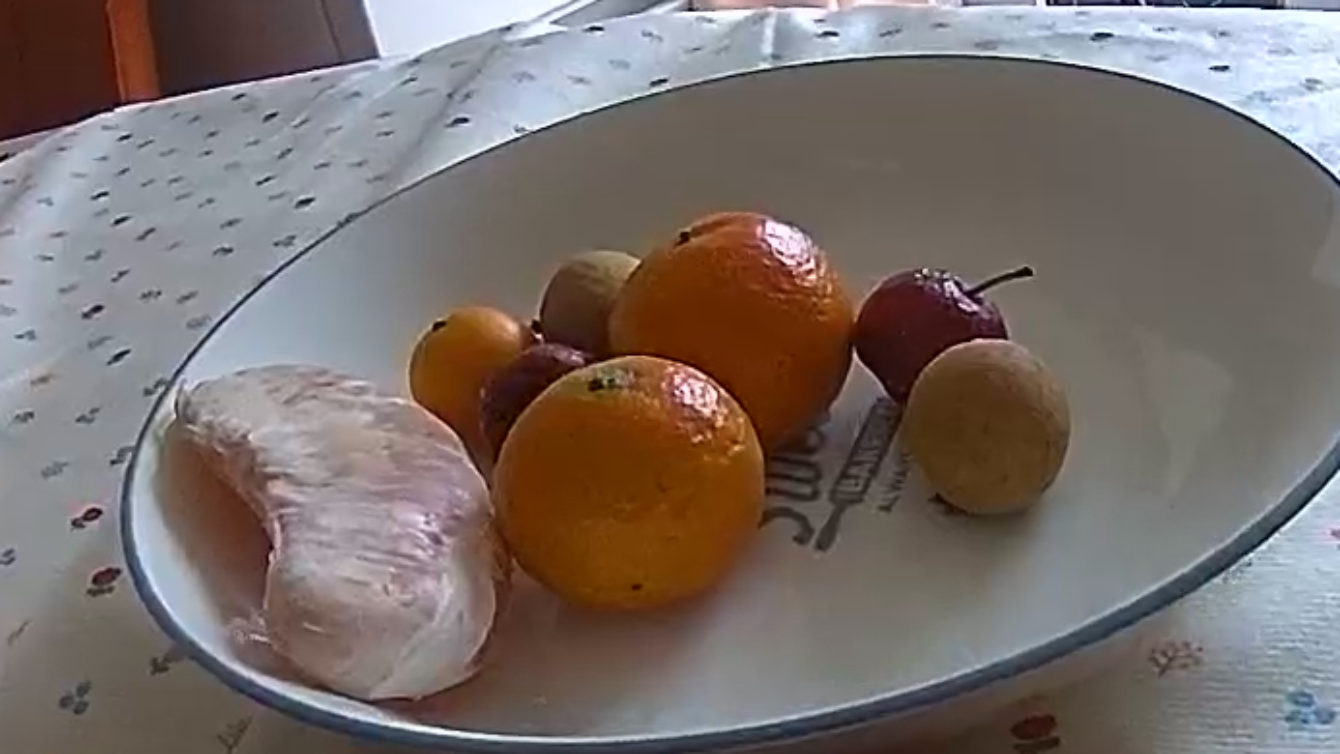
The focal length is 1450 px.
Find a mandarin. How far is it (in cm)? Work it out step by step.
Location: (625, 484)
Edge pixels: (494, 483), (762, 483)
Apparent span = 762 − 494 = 268 px
Real span ≈ 4.0 cm
Distance = focal length × real span ÷ apparent span = 1450 × 4.0 ÷ 268 = 21.6 cm
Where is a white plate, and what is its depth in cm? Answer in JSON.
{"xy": [1217, 318], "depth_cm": 23.3}
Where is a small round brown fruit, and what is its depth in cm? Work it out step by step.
Location: (990, 414)
Edge pixels: (927, 366), (1048, 488)
Apparent span = √((1048 − 927)² + (488 − 366)²) = 172 px
Real span ≈ 2.6 cm
Distance = focal length × real span ÷ apparent span = 1450 × 2.6 ÷ 172 = 21.9 cm
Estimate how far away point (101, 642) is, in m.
0.24
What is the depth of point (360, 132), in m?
0.46
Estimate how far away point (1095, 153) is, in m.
0.27
